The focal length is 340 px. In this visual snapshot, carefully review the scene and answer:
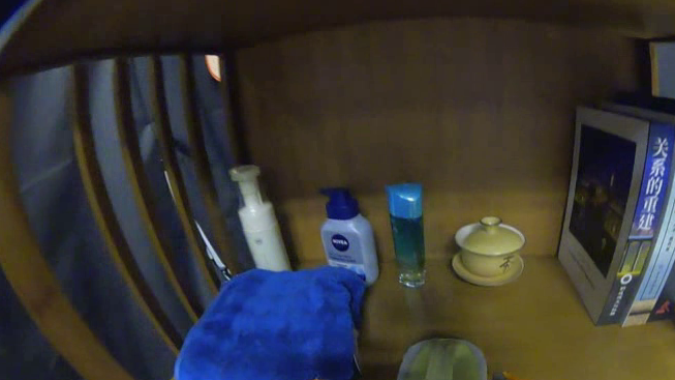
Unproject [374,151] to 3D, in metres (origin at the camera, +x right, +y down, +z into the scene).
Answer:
(0.047, -0.058, 0.439)

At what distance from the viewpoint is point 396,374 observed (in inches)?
10.38

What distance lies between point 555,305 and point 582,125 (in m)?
0.252

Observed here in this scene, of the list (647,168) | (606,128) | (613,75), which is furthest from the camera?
(613,75)

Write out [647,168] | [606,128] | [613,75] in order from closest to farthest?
[647,168] < [606,128] < [613,75]

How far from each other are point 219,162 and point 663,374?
57.0 centimetres

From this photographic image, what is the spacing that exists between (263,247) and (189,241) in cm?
10.3

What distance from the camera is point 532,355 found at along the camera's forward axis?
0.804ft

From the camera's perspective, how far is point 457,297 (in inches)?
14.43

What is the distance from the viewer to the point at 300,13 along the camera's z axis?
1.045ft

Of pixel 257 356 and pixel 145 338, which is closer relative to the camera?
pixel 257 356

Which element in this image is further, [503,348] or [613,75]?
[613,75]

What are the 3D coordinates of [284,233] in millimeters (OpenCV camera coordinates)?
(-84, 75, 523)

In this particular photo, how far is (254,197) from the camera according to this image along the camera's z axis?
1.361 feet

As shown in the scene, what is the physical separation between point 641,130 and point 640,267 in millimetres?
152

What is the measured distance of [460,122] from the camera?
0.397 metres

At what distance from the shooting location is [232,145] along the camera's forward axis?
0.447m

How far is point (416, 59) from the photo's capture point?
383 millimetres

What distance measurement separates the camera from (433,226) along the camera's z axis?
456 mm

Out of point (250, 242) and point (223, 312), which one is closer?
point (223, 312)

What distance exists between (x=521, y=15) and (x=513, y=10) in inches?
0.74

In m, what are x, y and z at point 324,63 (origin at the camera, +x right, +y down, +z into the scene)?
(-0.025, -0.188, 0.413)

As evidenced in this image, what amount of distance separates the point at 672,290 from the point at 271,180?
0.540 metres
